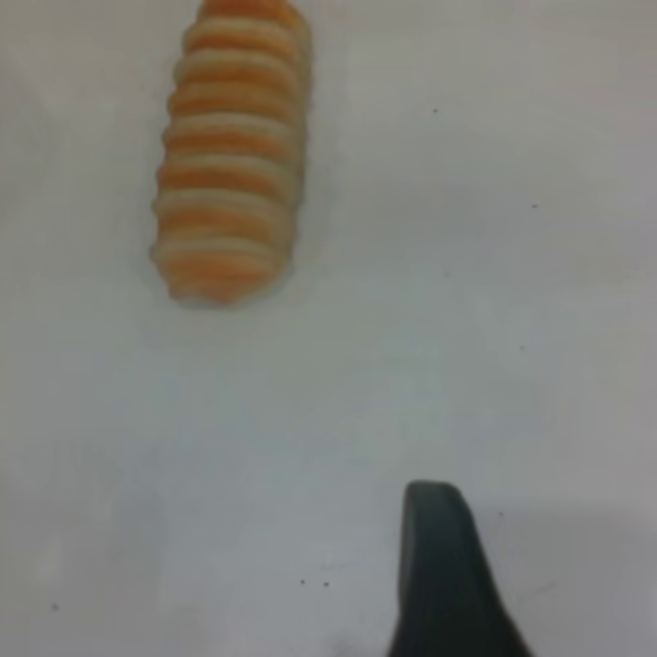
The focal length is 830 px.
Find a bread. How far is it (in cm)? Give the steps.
Pixel: (234, 151)
Endpoints: (163, 142), (304, 158)
Apparent span = √((304 − 163)² + (158 − 142)²) = 142 px
Physical span ≈ 6.4 cm
Distance = focal length × physical span / apparent span = 830 × 6.4 / 142 = 37.4 cm
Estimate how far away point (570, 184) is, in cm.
38.3
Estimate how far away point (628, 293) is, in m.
0.368
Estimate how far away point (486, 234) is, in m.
0.381
